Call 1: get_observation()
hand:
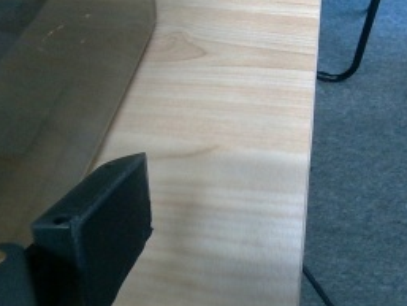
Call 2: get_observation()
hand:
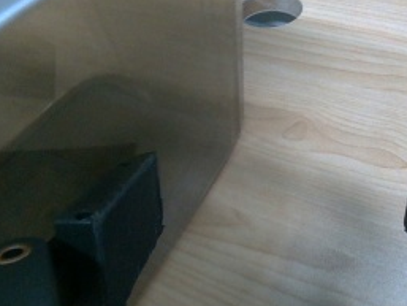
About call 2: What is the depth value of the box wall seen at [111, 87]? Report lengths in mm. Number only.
103

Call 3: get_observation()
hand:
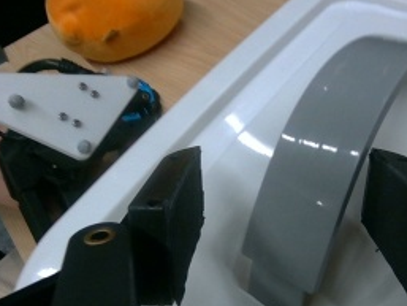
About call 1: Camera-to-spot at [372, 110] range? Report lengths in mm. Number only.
915

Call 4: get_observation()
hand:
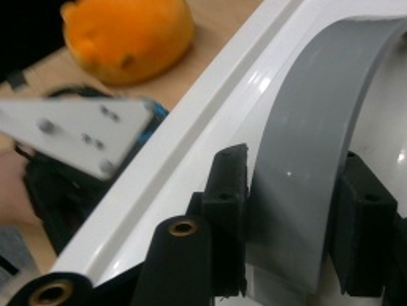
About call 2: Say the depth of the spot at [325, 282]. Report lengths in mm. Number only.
132

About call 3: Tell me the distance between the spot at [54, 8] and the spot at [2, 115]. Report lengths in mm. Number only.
255

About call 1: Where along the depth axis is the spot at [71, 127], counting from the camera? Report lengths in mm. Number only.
173

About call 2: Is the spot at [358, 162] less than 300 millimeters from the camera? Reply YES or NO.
YES

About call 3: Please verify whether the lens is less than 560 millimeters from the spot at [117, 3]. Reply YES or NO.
YES

